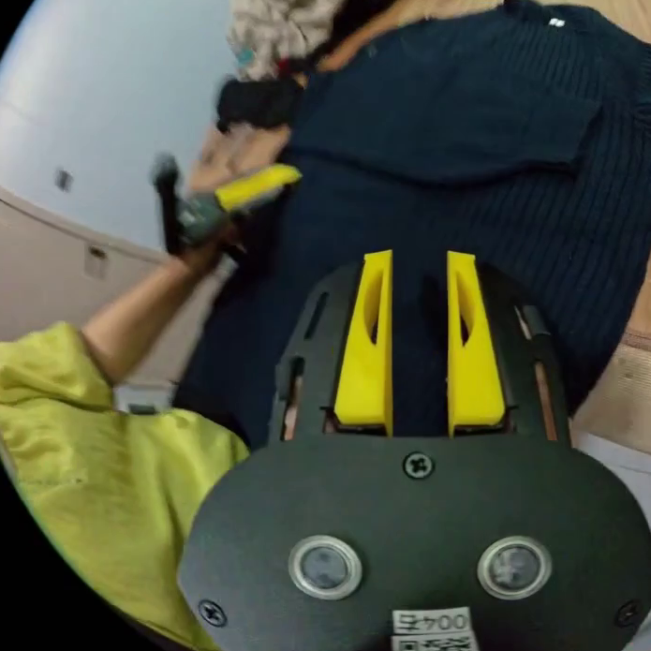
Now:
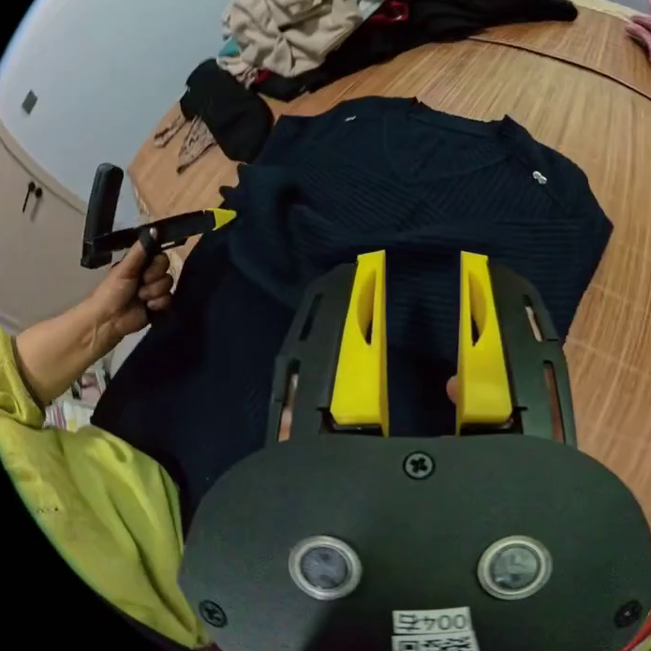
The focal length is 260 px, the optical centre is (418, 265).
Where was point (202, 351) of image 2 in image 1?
[264, 281]
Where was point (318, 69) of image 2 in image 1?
[329, 37]
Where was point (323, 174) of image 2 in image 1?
[358, 90]
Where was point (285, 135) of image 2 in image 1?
[317, 90]
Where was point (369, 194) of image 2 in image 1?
[403, 83]
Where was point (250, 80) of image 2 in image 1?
[275, 74]
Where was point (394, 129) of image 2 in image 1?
[413, 39]
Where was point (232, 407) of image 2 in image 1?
[294, 322]
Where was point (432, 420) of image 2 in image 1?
[526, 241]
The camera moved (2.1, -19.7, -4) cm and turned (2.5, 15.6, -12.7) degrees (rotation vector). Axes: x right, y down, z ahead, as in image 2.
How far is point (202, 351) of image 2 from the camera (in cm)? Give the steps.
Match in image 1: (264, 281)
Lens distortion: too large to triangulate
Depth by eye: about 38.3 cm
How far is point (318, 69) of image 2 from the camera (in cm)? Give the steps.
Match in image 1: (329, 37)
Lens distortion: too large to triangulate
Depth by eye: about 63.0 cm
